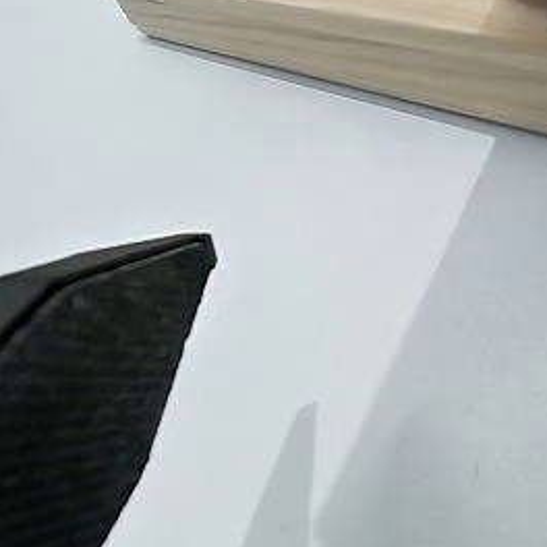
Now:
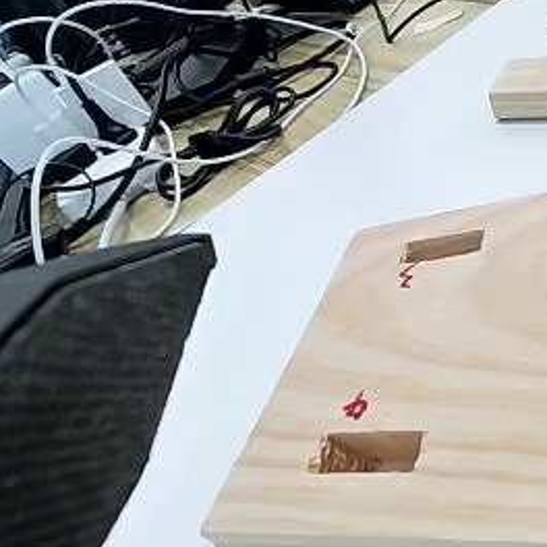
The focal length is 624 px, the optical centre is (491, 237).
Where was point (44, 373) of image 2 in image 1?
on the gripper
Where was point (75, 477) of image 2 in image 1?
on the gripper
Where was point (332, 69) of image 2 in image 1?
out of view
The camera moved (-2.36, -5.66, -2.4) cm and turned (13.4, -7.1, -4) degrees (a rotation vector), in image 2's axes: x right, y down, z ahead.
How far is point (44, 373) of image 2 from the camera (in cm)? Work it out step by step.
In image 1: it moves with the camera, so can't triangulate
Depth by eye ≈ 6.0 cm
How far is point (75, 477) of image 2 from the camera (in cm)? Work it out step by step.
In image 1: it moves with the camera, so can't triangulate
Depth by eye ≈ 6.4 cm
